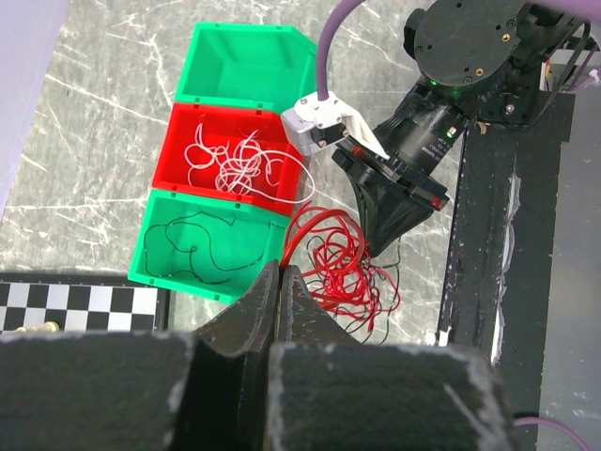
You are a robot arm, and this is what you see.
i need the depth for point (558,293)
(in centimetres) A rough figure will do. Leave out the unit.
43

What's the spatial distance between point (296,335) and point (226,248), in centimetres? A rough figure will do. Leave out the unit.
46

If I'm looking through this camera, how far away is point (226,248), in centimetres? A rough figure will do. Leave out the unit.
52

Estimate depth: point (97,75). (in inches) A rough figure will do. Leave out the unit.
25

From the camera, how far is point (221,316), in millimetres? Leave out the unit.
91

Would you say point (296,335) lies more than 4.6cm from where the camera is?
yes

